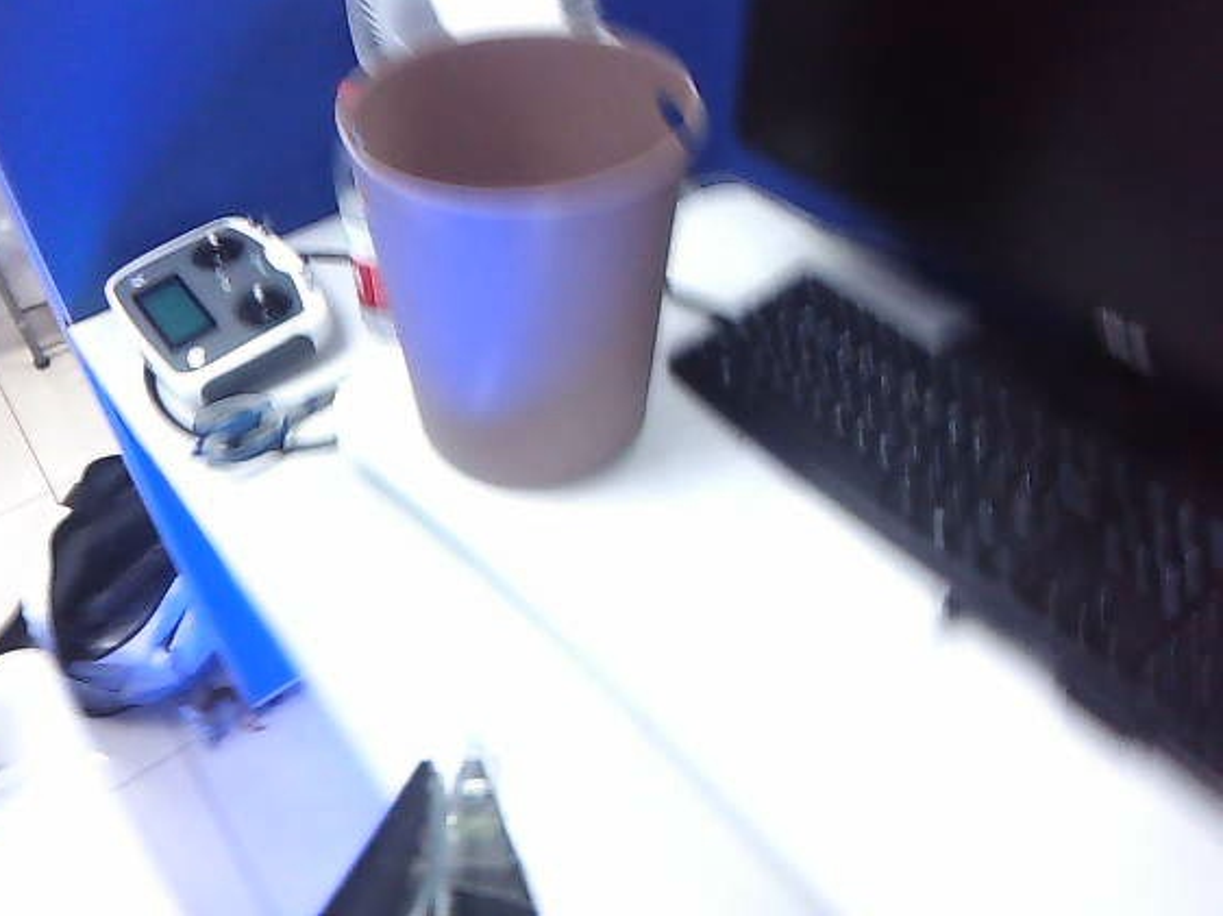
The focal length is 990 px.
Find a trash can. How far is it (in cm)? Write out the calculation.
Position in the image: (519, 164)
Endpoints: (498, 40), (616, 455)
Apparent size = sqrt((616 - 498)**2 + (455 - 40)**2) = 431 px
Actual size ~ 28.0 cm
Depth = focal length * actual size / apparent size = 990 * 28.0 / 431 = 64.3 cm
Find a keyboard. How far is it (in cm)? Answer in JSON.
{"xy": [1060, 540], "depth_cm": 59.9}
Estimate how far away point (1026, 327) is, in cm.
74.1
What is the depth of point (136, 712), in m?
1.546
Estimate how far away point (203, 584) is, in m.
1.234
